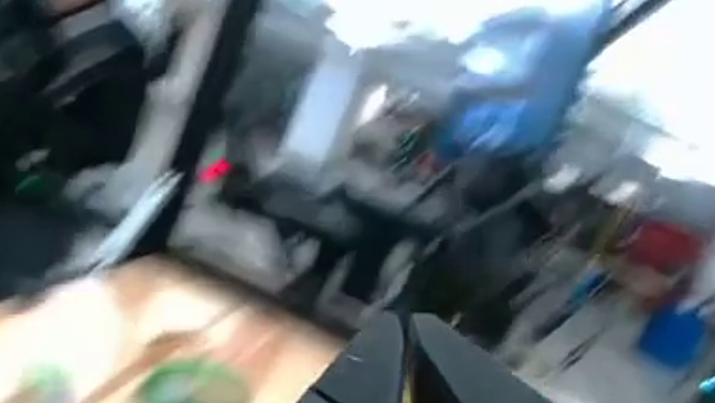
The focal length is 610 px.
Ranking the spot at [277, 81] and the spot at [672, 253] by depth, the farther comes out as the spot at [672, 253].
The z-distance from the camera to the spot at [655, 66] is 3.68 meters.
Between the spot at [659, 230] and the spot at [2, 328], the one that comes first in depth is the spot at [2, 328].
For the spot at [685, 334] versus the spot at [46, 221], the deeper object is the spot at [685, 334].
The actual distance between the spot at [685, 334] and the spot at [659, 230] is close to 0.73 meters.
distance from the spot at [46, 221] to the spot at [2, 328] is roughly 0.32 meters
